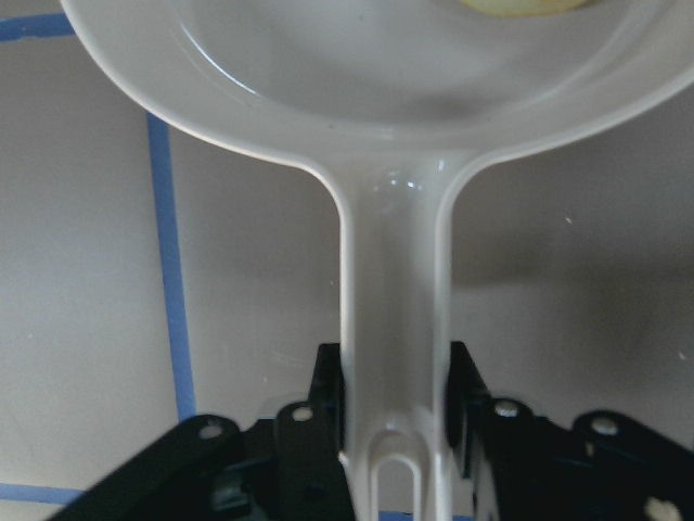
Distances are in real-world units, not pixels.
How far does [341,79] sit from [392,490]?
0.18 meters

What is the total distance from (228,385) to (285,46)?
154mm

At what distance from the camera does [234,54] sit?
18.8 centimetres

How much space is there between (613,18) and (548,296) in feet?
0.35

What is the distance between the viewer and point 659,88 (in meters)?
0.14

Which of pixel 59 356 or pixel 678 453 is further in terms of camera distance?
pixel 59 356

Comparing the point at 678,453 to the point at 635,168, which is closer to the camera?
the point at 678,453

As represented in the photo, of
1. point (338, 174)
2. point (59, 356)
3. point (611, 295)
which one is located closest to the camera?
point (338, 174)

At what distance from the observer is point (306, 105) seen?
7.50 inches

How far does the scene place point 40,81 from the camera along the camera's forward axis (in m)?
0.23

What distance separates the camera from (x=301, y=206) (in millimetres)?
223

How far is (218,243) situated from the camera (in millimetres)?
231

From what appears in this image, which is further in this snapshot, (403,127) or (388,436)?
(403,127)

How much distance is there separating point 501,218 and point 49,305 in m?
0.22

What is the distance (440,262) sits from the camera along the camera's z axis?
0.15m

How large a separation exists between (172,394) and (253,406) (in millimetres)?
41

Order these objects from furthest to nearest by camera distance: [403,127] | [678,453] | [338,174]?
1. [403,127]
2. [338,174]
3. [678,453]

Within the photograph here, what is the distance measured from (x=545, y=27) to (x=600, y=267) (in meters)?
0.10

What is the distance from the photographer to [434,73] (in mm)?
185

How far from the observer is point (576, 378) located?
220 mm

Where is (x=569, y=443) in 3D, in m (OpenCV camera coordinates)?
(0.044, 0.038, 0.103)

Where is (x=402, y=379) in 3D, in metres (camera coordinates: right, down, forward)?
(0.014, 0.035, 0.148)

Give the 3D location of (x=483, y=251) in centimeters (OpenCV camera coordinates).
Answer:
(5.4, -0.3, 21.6)
